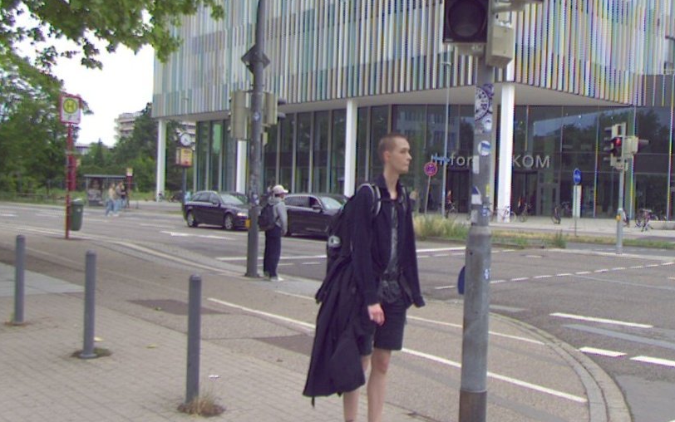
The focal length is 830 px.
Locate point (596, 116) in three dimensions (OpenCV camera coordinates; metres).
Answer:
(18.52, -6.47, 58.29)

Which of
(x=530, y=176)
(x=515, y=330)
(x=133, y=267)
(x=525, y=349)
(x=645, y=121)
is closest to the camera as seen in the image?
(x=525, y=349)

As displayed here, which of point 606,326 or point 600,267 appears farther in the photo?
point 600,267

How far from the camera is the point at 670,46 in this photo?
191 ft

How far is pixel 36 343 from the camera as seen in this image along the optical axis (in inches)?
282

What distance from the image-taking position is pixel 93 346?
668 centimetres

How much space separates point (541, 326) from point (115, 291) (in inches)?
213

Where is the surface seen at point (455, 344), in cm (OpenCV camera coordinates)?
(119, 130, 827)

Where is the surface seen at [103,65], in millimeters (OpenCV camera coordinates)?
(-4938, -2973, 17719)

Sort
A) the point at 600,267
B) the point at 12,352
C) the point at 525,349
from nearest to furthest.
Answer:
the point at 12,352, the point at 525,349, the point at 600,267

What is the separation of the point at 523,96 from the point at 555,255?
119ft

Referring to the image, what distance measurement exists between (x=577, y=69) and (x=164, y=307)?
154 feet

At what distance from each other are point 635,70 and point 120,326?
54.8 meters

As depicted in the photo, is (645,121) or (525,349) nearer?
(525,349)

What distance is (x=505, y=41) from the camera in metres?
4.93

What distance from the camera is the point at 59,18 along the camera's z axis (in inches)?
324

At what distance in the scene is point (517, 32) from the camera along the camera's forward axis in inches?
197

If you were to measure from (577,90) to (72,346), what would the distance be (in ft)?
161

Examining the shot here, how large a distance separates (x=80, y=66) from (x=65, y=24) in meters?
9.59

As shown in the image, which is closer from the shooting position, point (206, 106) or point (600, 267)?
point (600, 267)

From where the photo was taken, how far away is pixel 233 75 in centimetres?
7085

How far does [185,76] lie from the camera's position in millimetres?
77079

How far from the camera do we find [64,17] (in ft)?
27.1
